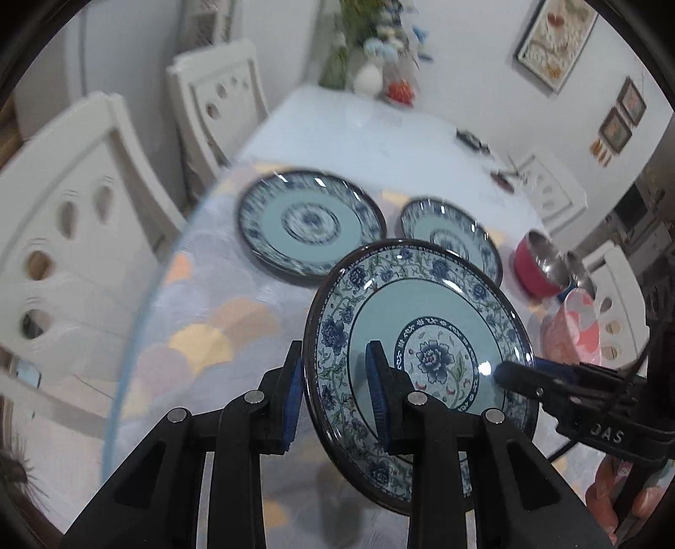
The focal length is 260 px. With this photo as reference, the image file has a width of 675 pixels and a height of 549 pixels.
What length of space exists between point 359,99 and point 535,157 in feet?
2.21

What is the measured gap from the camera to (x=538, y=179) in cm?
64.7

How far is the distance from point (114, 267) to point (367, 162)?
436 millimetres

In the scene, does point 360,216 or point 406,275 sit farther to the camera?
point 360,216

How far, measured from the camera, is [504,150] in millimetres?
832

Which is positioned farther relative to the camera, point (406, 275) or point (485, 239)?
point (485, 239)

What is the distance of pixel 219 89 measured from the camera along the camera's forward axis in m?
0.39

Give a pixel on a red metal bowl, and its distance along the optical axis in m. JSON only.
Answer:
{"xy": [538, 266], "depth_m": 0.295}

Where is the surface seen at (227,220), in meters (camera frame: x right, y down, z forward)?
(-0.120, -0.070, 0.267)

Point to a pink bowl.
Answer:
(574, 327)

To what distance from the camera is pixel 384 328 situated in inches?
5.54

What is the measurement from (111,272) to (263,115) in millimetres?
590

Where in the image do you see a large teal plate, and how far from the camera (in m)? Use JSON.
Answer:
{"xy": [310, 222], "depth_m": 0.295}

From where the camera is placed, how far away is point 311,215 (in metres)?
0.30

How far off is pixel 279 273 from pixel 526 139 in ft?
3.85

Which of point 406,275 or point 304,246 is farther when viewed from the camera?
point 304,246

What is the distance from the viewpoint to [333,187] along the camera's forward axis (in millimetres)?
332

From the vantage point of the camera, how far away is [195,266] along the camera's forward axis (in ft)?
0.74

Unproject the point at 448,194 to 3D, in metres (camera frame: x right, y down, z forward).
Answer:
(0.220, -0.170, 0.447)

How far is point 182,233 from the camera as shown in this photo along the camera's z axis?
240 mm
